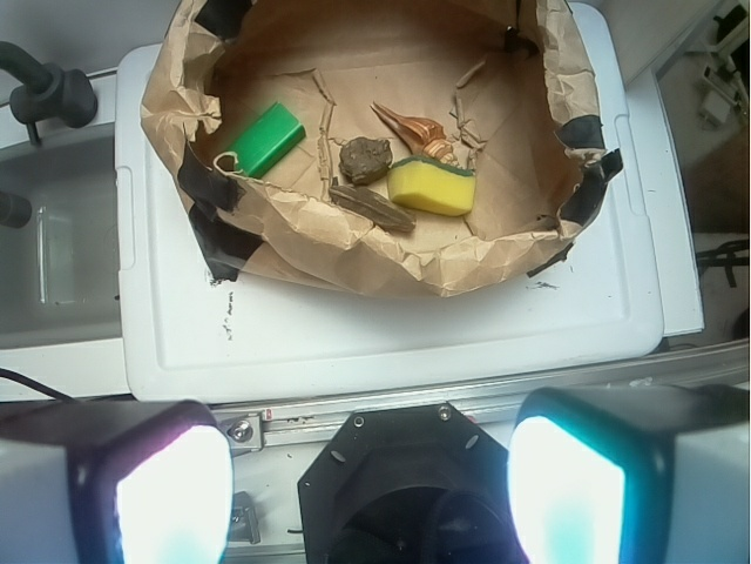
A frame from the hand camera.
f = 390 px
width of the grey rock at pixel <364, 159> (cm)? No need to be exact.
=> 4 centimeters
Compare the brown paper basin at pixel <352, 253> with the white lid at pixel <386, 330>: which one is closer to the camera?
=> the brown paper basin
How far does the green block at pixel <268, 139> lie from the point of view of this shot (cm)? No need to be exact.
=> 28 centimeters
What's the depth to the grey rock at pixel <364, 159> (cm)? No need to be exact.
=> 28 centimeters
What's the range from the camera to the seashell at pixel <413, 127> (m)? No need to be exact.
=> 0.27 meters
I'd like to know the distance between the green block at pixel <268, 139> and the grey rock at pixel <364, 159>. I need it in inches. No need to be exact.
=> 3 inches
